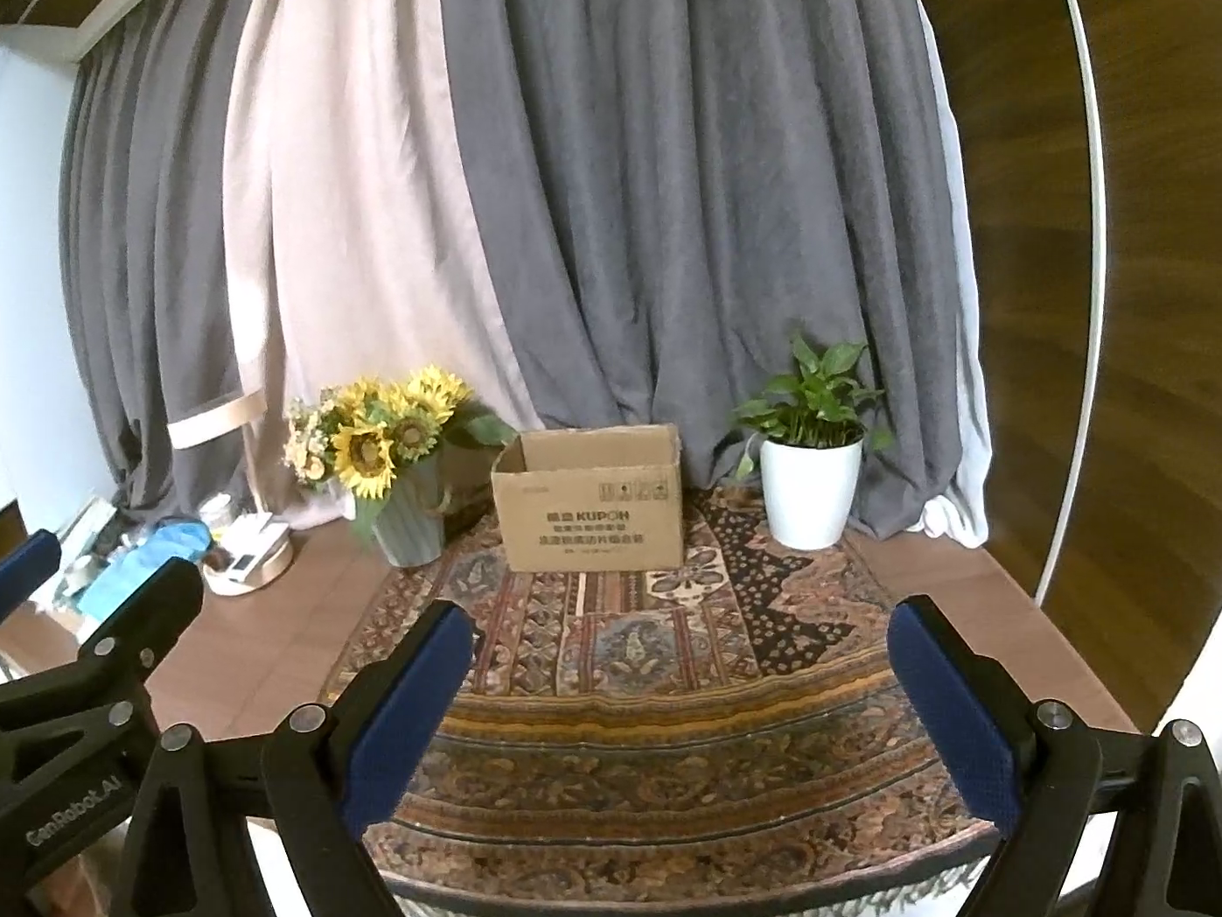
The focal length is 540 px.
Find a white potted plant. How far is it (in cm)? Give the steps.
Position in the image: (807, 415)
Edge pixels: (767, 511), (855, 343)
Apparent size = √((855 − 767)² + (511 − 343)²) = 190 px
Real size ≈ 25.5 cm
Depth = focal length × real size / apparent size = 540 × 25.5 / 190 = 72.5 cm
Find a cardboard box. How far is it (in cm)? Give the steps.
Position in the image: (579, 498)
Edge pixels: (495, 503), (681, 496)
Apparent size = √((681 − 495)² + (503 − 496)²) = 186 px
Real size ≈ 23.2 cm
Depth = focal length × real size / apparent size = 540 × 23.2 / 186 = 67.4 cm
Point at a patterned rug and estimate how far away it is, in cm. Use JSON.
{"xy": [695, 746], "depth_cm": 41.8}
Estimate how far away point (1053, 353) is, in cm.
49.9
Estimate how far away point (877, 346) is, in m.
0.662
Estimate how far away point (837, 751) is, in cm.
39.8
